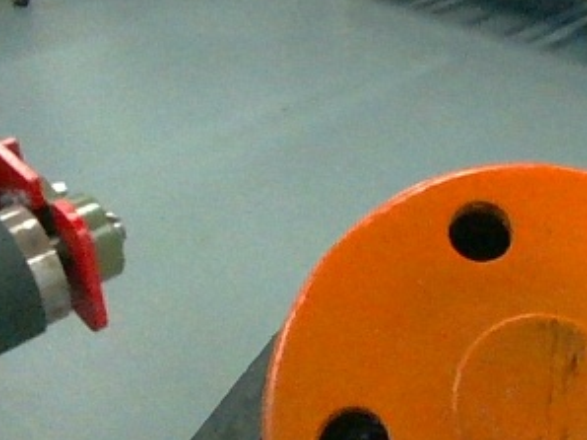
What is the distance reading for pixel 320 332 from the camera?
0.226 ft

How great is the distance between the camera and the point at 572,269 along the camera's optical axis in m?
0.07

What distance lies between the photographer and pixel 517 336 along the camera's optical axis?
0.217 feet

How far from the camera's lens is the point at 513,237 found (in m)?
0.07

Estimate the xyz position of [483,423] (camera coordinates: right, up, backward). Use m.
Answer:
(0.016, -0.017, -0.066)

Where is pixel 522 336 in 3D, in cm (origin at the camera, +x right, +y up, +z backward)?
(1.9, -1.0, -6.6)

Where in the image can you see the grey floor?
(241,72)

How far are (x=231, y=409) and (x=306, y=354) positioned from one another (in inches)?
0.53

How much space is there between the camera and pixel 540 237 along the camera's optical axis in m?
0.07

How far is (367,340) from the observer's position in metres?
0.07

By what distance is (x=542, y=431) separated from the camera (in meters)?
0.06

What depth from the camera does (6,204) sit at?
1.982 feet
